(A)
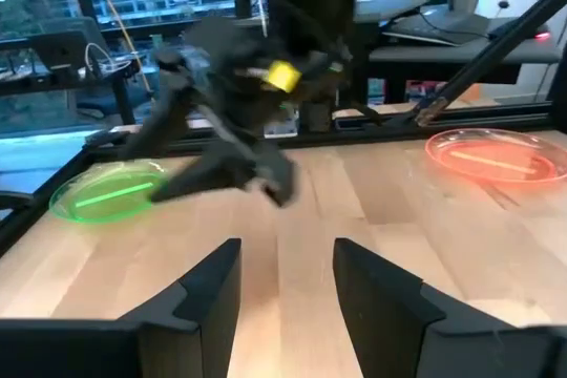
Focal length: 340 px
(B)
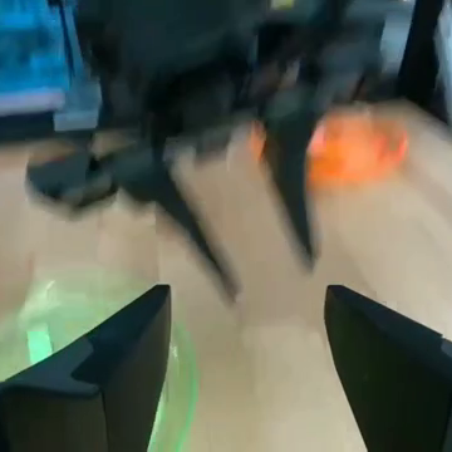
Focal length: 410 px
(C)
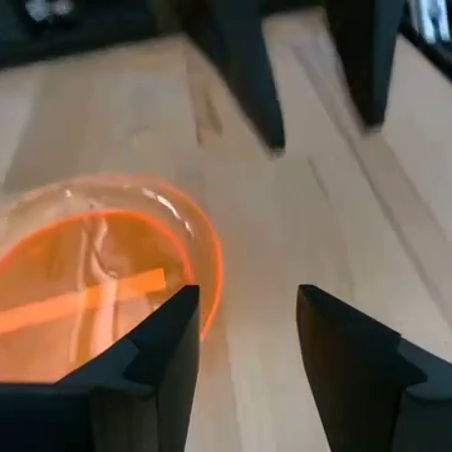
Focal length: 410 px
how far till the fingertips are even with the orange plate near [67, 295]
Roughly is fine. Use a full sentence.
The along-axis distance from the fingertips to the orange plate near [67, 295] works out to 9 cm.
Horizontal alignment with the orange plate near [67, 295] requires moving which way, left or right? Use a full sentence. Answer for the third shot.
Measured against the claw, the orange plate near [67, 295] lies left.
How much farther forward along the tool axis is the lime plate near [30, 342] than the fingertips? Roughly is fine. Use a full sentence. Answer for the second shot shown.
Along the tool axis, the lime plate near [30, 342] sits beyond the tool tip by 12 cm.
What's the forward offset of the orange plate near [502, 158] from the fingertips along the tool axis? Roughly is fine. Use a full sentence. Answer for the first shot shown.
The forward offset of the orange plate near [502, 158] from the gripper's fingertips along the tool axis is 32 cm.
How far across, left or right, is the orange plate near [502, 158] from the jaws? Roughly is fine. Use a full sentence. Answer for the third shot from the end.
Laterally, the orange plate near [502, 158] lies away from the gripper tips by 30 cm to the right.
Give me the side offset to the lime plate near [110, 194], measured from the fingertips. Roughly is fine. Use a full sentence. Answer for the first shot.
For the fingers to line up with the lime plate near [110, 194], the hand should shift 20 cm to the left.
